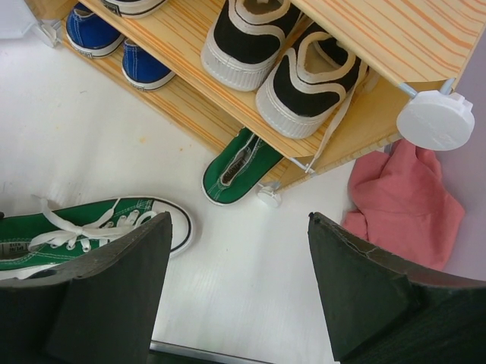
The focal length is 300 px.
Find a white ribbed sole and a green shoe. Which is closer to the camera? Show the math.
White ribbed sole: at (240, 76), depth ≈ 27.7 cm
Green shoe: at (245, 161), depth ≈ 39.9 cm
Compare the depths: 27.7 < 39.9
Closer: white ribbed sole
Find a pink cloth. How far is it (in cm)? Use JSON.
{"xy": [407, 214], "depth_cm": 46.4}
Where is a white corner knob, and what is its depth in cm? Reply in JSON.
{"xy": [436, 120], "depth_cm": 15.1}
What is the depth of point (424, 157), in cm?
50.6
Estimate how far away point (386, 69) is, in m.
0.155
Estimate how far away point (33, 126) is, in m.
0.405
